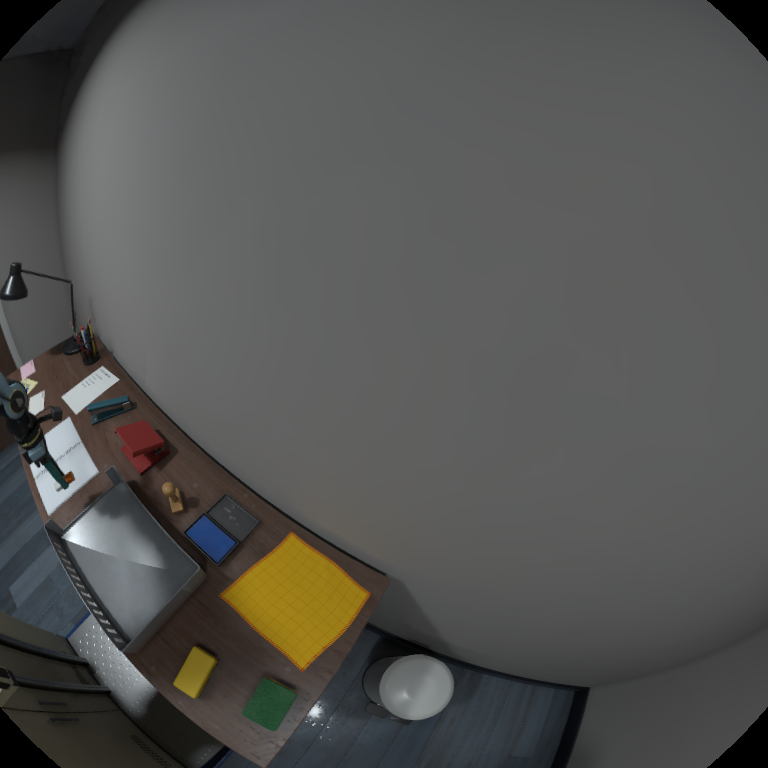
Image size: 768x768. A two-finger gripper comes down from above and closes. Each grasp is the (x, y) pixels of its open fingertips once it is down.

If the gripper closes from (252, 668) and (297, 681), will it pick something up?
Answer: No

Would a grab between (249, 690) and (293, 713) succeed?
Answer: Yes

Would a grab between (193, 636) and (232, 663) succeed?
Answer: No

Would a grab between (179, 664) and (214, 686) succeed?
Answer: Yes

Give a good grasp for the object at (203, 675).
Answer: [[182, 662], [214, 683]]

